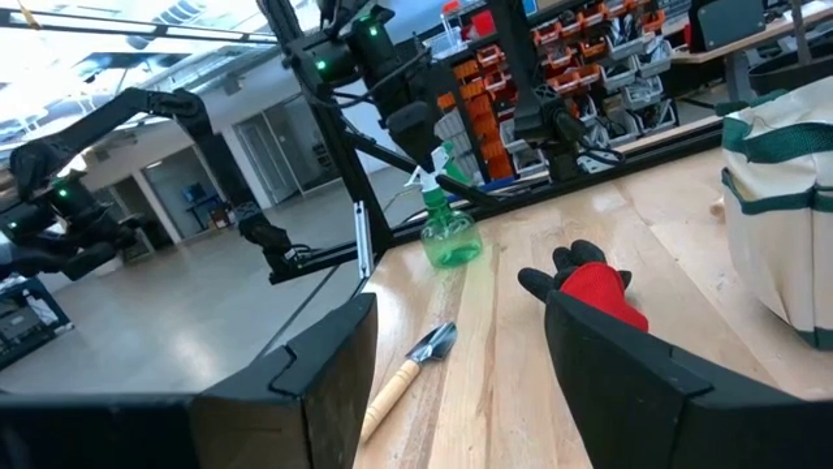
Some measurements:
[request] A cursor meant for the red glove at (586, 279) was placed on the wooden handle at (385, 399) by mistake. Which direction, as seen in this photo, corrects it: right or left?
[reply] right
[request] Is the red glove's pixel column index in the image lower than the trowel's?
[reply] no
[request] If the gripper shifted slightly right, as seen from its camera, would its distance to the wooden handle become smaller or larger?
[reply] larger
